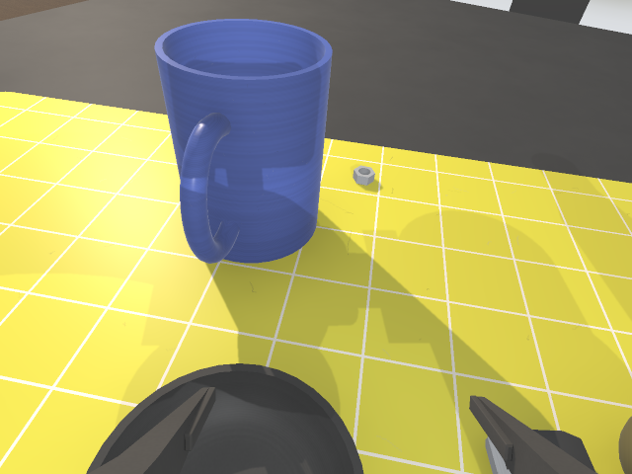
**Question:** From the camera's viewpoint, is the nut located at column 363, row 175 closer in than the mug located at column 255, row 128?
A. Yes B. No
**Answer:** B

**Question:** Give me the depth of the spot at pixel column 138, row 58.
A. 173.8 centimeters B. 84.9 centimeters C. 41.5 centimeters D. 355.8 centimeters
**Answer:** C

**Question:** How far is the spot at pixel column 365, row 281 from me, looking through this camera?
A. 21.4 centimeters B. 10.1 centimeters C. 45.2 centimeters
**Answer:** A

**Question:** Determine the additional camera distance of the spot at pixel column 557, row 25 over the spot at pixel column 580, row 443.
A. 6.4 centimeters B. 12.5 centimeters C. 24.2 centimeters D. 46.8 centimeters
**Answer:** D

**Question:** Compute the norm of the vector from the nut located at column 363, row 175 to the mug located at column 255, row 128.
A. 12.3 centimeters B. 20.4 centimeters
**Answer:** A

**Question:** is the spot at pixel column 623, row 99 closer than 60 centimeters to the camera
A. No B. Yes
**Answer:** B

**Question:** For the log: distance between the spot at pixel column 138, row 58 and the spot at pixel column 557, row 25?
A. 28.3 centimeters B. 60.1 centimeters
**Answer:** B

